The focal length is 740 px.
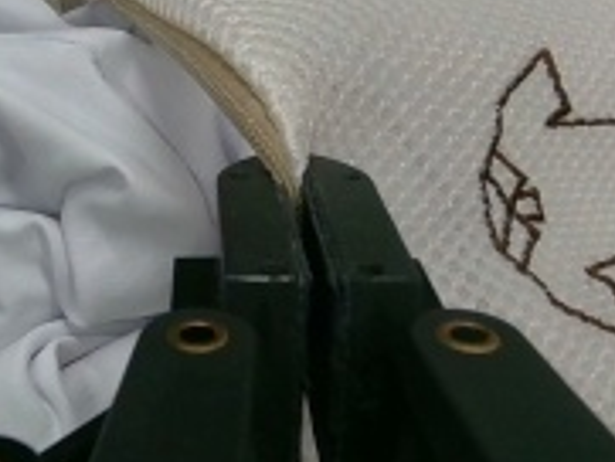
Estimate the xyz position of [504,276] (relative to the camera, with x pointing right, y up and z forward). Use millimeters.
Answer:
(47, -11, 187)

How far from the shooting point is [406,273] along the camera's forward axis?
0.079 meters

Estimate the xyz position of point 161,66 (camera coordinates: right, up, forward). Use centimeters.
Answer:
(-2.6, 2.9, 12.7)

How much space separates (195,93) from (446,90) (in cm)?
7.2

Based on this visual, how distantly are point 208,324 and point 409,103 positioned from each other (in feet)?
0.359

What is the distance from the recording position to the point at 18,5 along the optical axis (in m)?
0.127

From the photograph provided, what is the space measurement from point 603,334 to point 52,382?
14.2cm

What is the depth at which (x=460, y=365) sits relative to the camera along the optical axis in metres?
0.068

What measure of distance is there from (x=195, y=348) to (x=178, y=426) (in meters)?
0.011

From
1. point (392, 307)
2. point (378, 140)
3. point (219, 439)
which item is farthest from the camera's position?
point (378, 140)

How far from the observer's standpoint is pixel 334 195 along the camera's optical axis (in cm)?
9.6

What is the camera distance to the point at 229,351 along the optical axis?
6.8cm

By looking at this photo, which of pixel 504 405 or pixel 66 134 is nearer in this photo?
pixel 504 405

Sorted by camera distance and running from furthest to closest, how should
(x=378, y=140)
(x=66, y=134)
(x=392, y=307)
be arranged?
(x=378, y=140) > (x=66, y=134) > (x=392, y=307)

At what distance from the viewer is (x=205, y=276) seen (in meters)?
0.086

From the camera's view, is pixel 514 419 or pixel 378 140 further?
pixel 378 140

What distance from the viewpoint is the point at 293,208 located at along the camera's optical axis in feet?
0.317

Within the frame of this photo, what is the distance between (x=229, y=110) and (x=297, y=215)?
0.094ft

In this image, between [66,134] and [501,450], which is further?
[66,134]

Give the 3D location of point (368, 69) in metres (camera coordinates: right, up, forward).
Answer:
(0.013, 0.036, 0.162)

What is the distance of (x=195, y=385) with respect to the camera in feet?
0.208

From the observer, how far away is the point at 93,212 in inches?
4.14

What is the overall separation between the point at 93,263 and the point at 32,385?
0.067 feet
